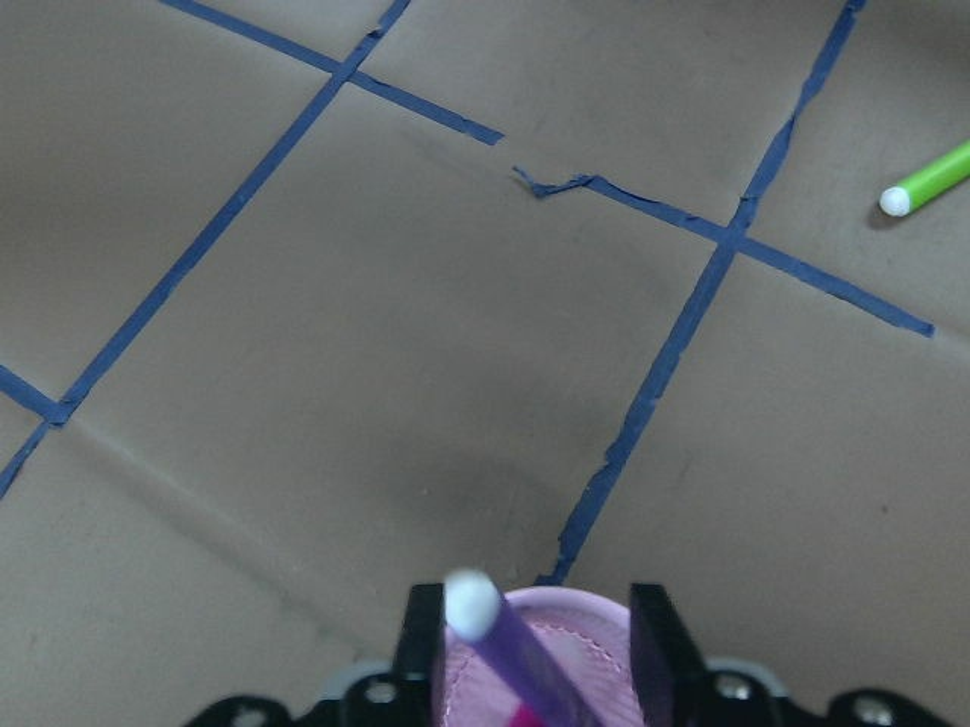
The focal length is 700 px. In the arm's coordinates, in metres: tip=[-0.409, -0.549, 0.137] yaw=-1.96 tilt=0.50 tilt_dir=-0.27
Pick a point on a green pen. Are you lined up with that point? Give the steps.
Green pen: pixel (948, 170)
Going straight down, the gripper lands at: (542, 627)
Gap right in the image ≈ 0.211 m
Gap up in the image ≈ 0.215 m
Image right, in the arm's axes = (cos(yaw), sin(yaw)) = (cos(-1.96), sin(-1.96)) = (-0.379, -0.925)
Image up, in the arm's axes = (-sin(yaw), cos(yaw)) = (0.925, -0.379)
Move = gap right × image right + gap up × image up = 0.211 × (-0.379, -0.925) + 0.215 × (0.925, -0.379) = (0.119, -0.277) m
Goal = tip + move = (-0.409, -0.549) + (0.119, -0.277) = (-0.290, -0.826) m
Length of the move = √(0.119² + (-0.277)²) = 0.301 m
Lined up (within 0.02 m)? 0.301 ≥ 0.02, so no
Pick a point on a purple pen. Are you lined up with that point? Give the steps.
Purple pen: pixel (479, 614)
Going straight down, the gripper lands at: (542, 627)
Gap right in the image ≈ -0.017 m
Gap up in the image ≈ 0.002 m
Image right, in the arm's axes = (cos(yaw), sin(yaw)) = (cos(-1.96), sin(-1.96)) = (-0.379, -0.925)
Image up, in the arm's axes = (-sin(yaw), cos(yaw)) = (0.925, -0.379)
Move = gap right × image right + gap up × image up = -0.017 × (-0.379, -0.925) + 0.002 × (0.925, -0.379) = (0.008, 0.015) m
Goal = tip + move = (-0.409, -0.549) + (0.008, 0.015) = (-0.401, -0.534) m
Length of the move = √(0.008² + 0.015²) = 0.017 m
Lined up (within 0.02 m)? 0.017 < 0.02, so yes
